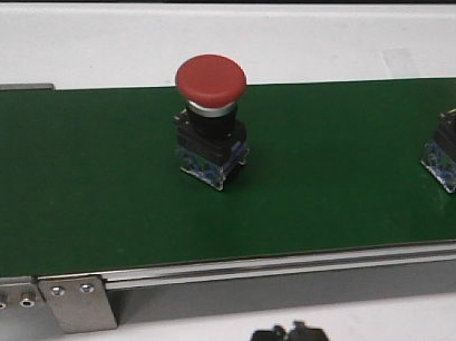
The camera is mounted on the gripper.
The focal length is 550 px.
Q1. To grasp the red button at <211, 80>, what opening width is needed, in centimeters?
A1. around 3.6 cm

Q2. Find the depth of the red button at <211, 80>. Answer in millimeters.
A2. around 290 mm

